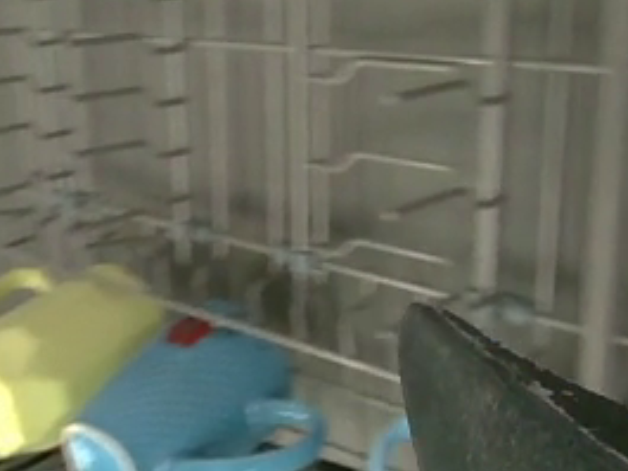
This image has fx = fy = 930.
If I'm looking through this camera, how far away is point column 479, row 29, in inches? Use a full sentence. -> Point column 479, row 29 lies at roughly 16.8 inches from the camera.
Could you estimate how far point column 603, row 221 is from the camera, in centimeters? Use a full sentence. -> Looking through the camera, point column 603, row 221 is about 41.8 centimeters away.
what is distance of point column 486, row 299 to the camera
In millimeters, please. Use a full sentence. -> Point column 486, row 299 appears at a camera distance of 457 millimeters.
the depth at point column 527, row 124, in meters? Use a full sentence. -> Point column 527, row 124 appears at a camera distance of 0.425 meters.
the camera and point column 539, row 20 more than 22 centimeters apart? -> yes
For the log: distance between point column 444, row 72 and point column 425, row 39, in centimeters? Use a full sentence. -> Taking depth into account, point column 444, row 72 and point column 425, row 39 are 1.8 centimeters apart.
